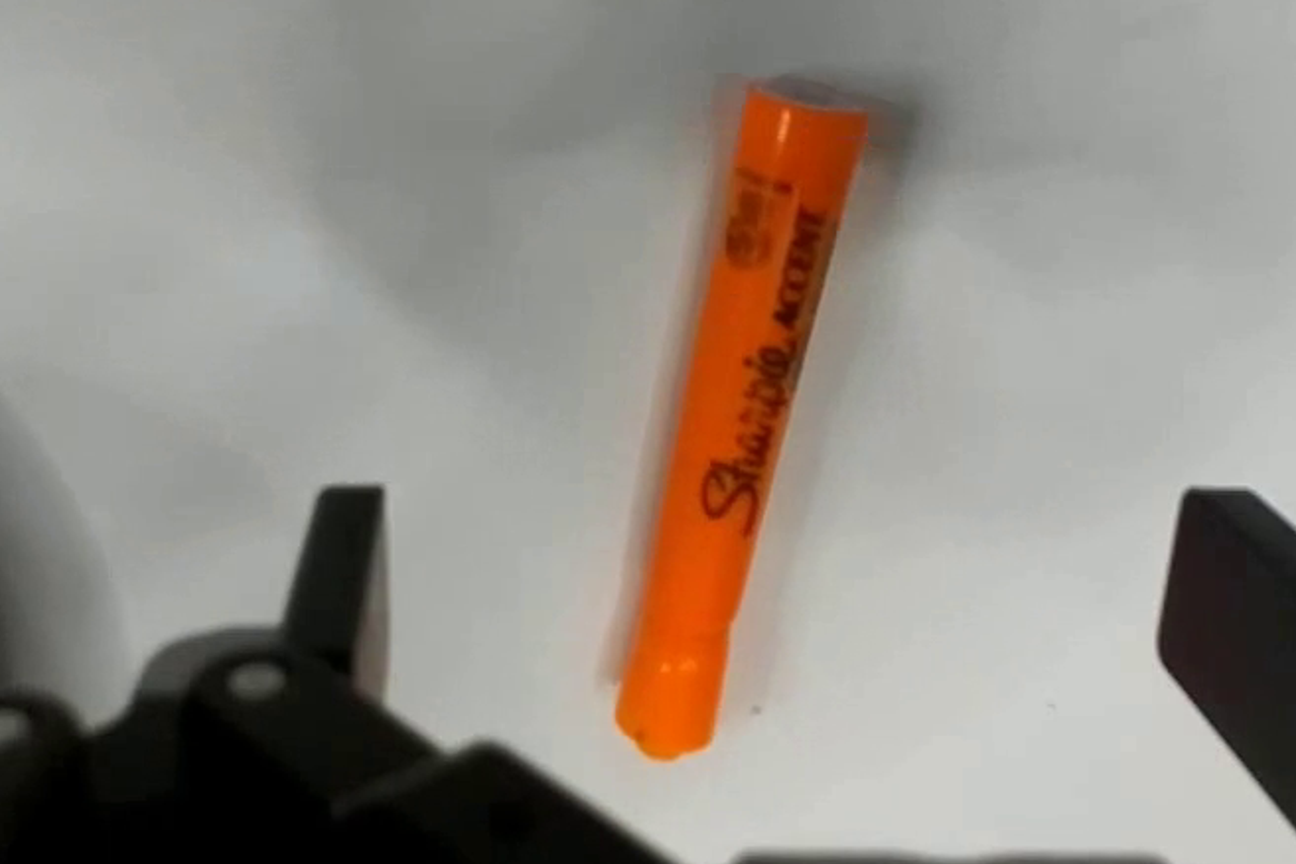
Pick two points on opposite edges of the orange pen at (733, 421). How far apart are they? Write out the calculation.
Physical size ~ 1.7 cm
Edge pixels: (680, 408), (781, 434)
Size in the image = sqrt((781 - 680)**2 + (434 - 408)**2) = 104 px
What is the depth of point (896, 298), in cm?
23.9
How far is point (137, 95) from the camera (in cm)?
23.2
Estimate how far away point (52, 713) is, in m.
0.112
